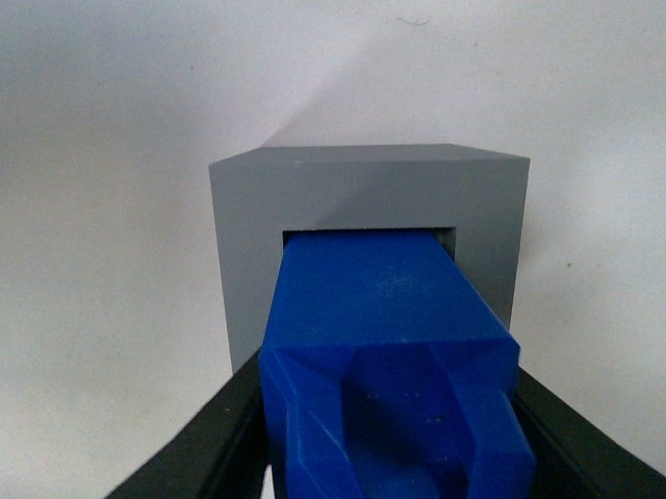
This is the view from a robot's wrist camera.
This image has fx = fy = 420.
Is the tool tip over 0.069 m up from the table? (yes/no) yes
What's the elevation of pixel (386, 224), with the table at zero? Its height is 0.091 m.
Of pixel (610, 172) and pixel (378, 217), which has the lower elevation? It's pixel (610, 172).
